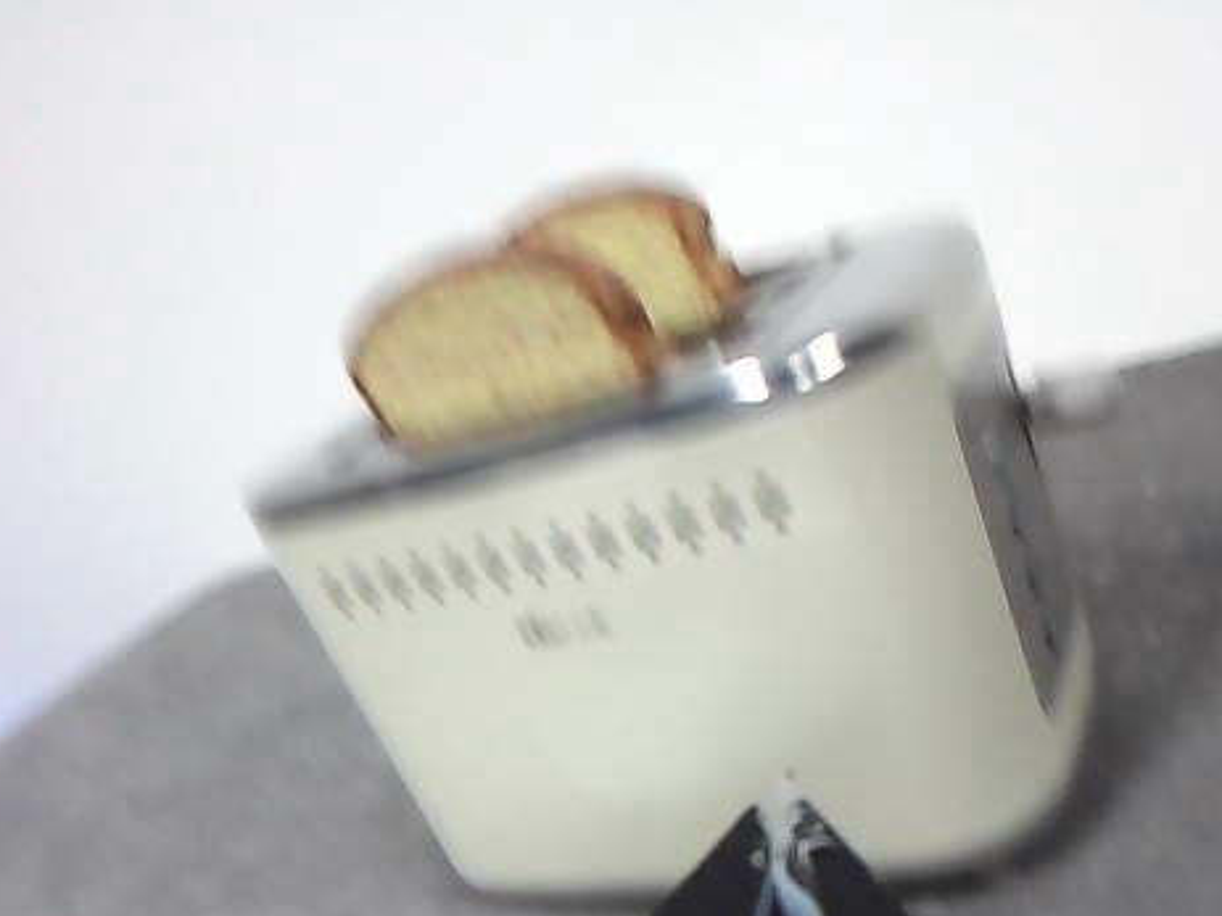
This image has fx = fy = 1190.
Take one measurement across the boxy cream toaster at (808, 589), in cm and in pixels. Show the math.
Physical size ≈ 24.4 cm
Edges: (388, 754), (1047, 496)
Size in the image = √((1047 - 388)² + (754 - 496)²) = 708 px
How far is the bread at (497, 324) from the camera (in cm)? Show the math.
Physical size ≈ 4.8 cm
Edges: (479, 256), (524, 419)
Size in the image = √((524 - 479)² + (419 - 256)²) = 169 px
Depth = focal length · physical size / size in the image = 1190 · 4.8 / 169 = 33.8 cm
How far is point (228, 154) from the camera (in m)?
0.849
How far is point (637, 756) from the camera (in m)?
0.381
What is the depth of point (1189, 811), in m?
0.383
